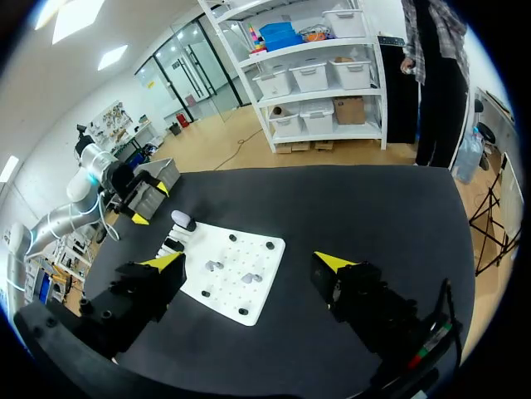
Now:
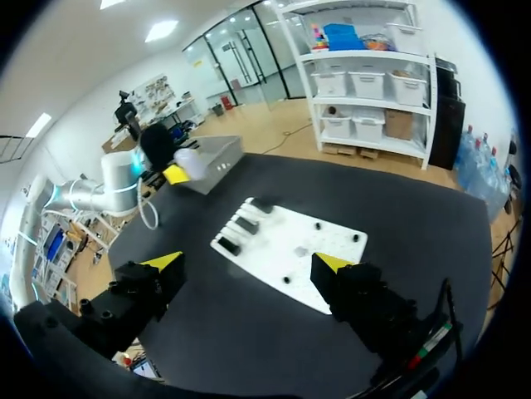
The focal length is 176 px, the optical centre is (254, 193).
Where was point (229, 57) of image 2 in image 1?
[179, 74]
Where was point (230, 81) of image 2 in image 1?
[184, 97]
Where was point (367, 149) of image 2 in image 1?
[320, 141]
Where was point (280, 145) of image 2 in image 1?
[235, 155]
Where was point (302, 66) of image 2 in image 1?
[242, 73]
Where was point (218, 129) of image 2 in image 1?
[177, 148]
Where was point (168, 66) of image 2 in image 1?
[123, 91]
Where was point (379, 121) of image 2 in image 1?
[328, 112]
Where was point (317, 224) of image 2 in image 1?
[231, 235]
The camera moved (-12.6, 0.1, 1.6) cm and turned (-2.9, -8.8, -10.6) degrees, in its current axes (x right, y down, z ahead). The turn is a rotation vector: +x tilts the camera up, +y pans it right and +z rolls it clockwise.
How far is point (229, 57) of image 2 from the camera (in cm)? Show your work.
Same point in image 1: (179, 74)
Lens distortion: too large to triangulate
Depth ≈ 326.6 cm
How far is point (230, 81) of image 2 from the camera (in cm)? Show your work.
Same point in image 1: (184, 97)
Lens distortion: too large to triangulate
Depth ≈ 381.4 cm
